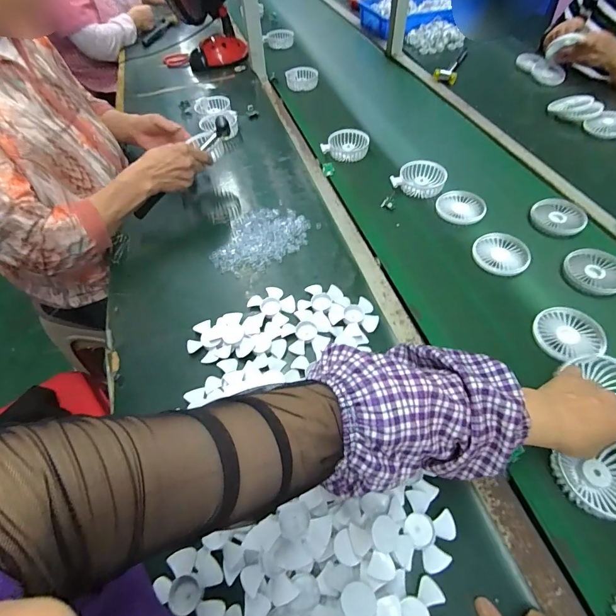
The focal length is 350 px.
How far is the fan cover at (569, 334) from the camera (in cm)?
49.7
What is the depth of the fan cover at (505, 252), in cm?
59.4
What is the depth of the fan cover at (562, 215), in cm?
64.3
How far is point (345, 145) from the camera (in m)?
0.775
